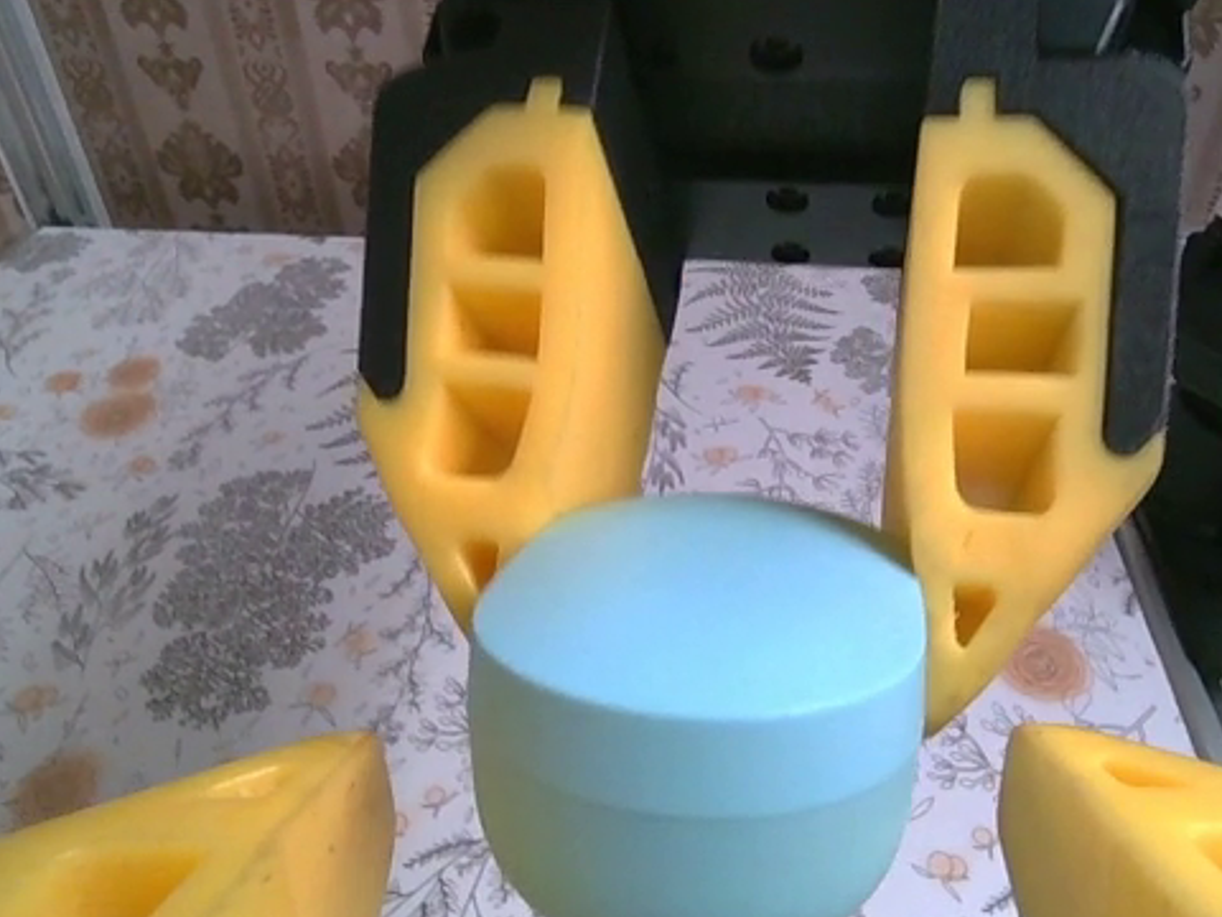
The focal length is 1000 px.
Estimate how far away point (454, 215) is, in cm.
10.9
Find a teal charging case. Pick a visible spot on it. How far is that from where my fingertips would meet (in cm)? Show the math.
Where the fingertips would meet: at (694, 774), depth ≈ 9.4 cm
Teal charging case: at (698, 663), depth ≈ 7.5 cm
Forward = object depth − fingertip depth = 7.5 − 9.4 = -1.9 cm
Right of the fingertips ≈ 0.0 cm
Down from the fingertips ≈ -1.5 cm
Distance = √(forward² + right² + down²) = √((-1.9)² + 0.0² + (-1.5)²) = 2.4 cm
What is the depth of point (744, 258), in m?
0.165
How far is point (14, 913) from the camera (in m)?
0.064
